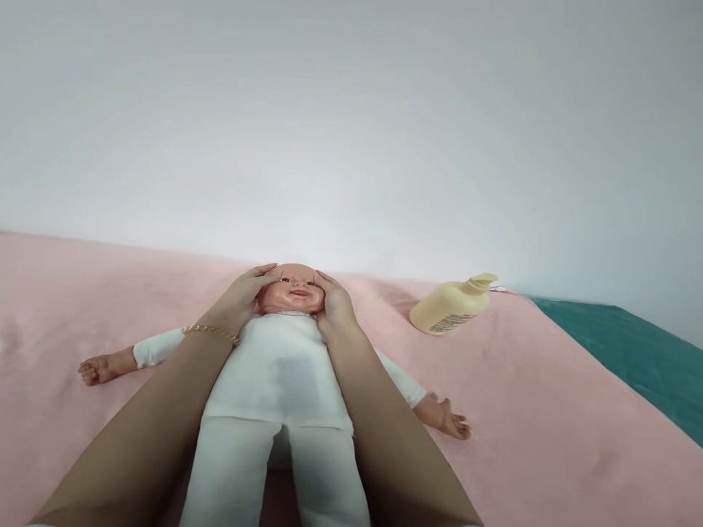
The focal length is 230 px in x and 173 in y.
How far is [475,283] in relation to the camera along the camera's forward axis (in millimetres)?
391

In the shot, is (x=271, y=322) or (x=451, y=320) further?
(x=451, y=320)

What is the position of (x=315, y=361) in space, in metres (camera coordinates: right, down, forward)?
(-0.045, 0.155, 0.274)

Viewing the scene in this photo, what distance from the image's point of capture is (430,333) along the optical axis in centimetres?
46.5

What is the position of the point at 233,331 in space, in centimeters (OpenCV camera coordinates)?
(-14.7, 11.3, 26.3)

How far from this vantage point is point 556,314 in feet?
2.249

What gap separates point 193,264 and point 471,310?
1.677 ft

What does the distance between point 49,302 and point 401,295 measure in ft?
2.058

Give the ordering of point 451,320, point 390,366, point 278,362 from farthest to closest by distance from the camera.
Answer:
point 451,320, point 390,366, point 278,362

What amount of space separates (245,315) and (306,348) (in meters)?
0.096

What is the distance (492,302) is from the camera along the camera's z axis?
65.0 centimetres

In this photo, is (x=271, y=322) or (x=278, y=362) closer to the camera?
(x=278, y=362)

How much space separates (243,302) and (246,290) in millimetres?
21

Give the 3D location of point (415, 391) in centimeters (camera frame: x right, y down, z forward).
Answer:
(7.2, 20.5, 30.8)

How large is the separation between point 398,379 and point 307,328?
13.9 cm

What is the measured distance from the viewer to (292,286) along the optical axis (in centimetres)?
32.4

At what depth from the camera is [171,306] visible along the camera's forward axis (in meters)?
0.327

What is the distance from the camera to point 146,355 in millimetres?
226

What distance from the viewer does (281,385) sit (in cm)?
23.1

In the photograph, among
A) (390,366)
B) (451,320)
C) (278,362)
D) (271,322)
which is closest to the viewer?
(278,362)

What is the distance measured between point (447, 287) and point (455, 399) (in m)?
0.201

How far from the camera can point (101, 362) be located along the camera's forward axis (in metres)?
0.208
